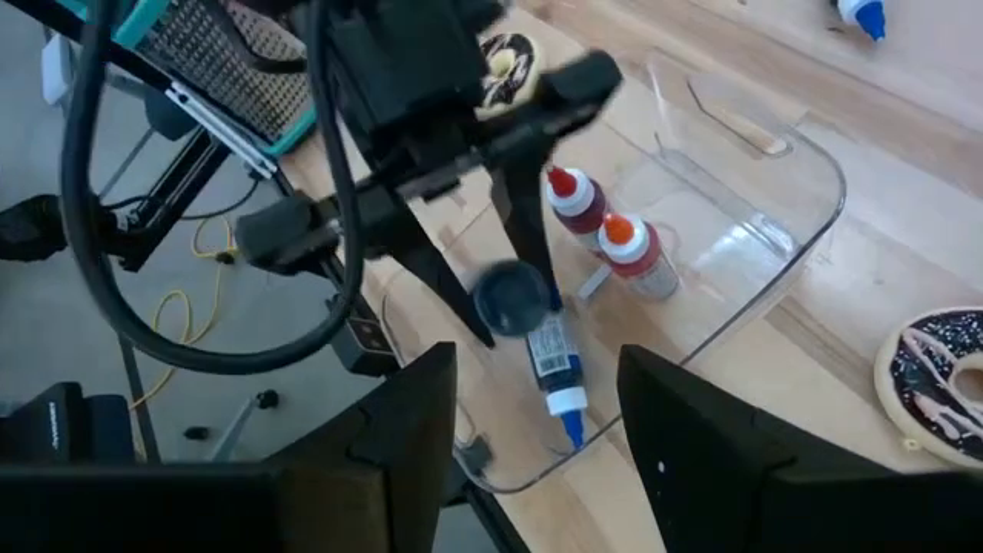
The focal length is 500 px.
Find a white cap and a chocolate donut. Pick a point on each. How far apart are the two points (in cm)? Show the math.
White cap: at (564, 400), depth ≈ 34.8 cm
Chocolate donut: at (930, 355), depth ≈ 26.4 cm
Gap across the image ≈ 18.8 cm
Depth gap = 34.8 - 26.4 = 8.4 cm
Total distance = √(gap across the image² + depth gap²) = √(18.8² + 8.4²) = 20.6 cm
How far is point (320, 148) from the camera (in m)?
0.602
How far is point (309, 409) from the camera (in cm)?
163.6
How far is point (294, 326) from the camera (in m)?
1.776
